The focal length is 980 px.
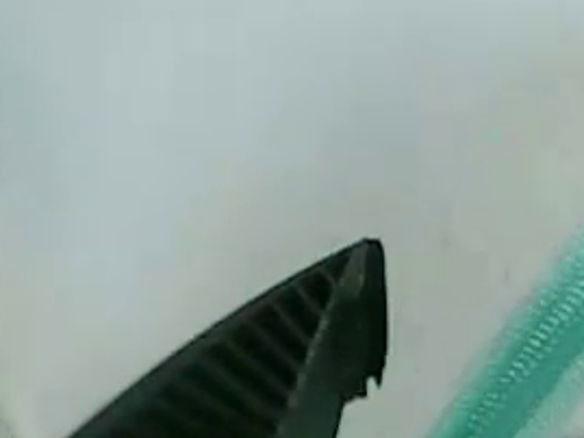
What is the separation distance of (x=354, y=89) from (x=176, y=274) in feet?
0.412

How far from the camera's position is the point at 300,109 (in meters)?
0.479

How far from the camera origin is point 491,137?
0.412 metres

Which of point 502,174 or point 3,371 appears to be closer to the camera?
point 502,174

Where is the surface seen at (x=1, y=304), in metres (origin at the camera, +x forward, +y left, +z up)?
(0.562, 0.153, -0.044)

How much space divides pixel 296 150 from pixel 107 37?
0.538ft

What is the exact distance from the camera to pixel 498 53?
422mm

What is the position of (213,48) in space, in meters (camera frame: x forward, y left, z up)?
(0.525, 0.042, 0.090)

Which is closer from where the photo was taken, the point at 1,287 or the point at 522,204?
the point at 522,204

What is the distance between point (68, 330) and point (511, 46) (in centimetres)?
26.7

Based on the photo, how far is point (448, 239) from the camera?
16.22 inches

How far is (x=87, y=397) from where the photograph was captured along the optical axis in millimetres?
507

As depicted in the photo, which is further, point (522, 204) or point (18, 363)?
point (18, 363)

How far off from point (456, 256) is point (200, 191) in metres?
0.151

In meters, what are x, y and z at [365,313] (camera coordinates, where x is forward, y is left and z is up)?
(0.129, -0.010, -0.012)

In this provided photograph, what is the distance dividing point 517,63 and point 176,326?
20.4cm

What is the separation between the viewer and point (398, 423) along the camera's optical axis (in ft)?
1.331

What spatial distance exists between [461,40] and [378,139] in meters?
0.059

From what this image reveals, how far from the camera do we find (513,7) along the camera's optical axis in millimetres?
423

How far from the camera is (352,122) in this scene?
1.503 feet

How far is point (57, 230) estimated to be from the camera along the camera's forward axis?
0.554 m
